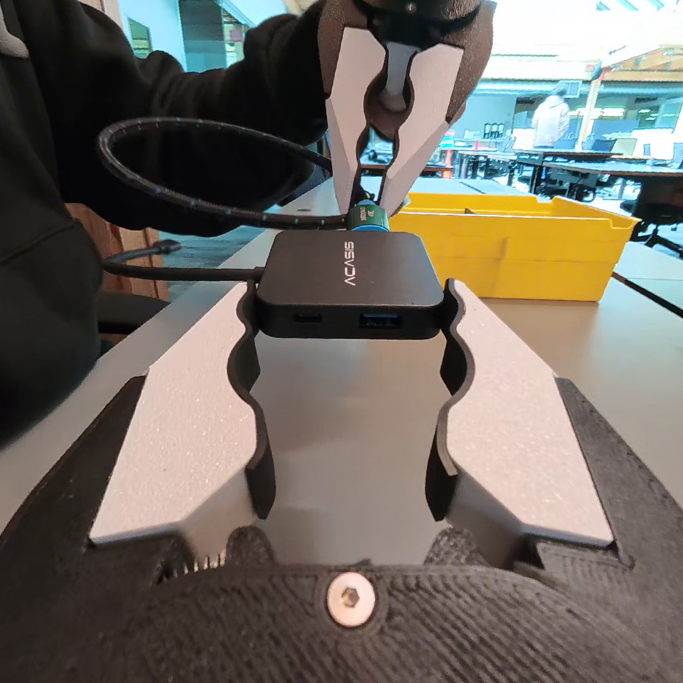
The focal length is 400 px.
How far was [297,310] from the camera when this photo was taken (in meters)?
0.121

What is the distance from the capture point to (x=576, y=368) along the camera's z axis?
1.126 ft

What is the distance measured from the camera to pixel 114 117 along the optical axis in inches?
14.12

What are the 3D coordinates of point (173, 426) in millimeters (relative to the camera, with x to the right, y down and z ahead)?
(-32, 16, 79)

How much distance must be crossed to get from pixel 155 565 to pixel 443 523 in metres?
0.176

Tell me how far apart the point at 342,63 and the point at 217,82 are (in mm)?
191

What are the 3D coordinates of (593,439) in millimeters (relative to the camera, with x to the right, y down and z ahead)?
(47, 18, 75)

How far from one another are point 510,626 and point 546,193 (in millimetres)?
5231

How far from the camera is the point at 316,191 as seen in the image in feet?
4.409

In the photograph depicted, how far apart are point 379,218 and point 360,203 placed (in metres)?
0.021

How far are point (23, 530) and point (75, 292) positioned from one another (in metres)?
0.296

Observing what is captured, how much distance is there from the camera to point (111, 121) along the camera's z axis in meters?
0.359

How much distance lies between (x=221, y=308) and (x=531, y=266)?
444mm

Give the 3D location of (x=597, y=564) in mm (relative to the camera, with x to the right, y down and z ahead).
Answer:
(36, 31, 58)

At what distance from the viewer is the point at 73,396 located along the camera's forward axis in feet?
0.980

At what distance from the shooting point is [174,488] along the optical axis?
0.069m

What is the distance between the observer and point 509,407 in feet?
0.270

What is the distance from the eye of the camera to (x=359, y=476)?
0.766 feet
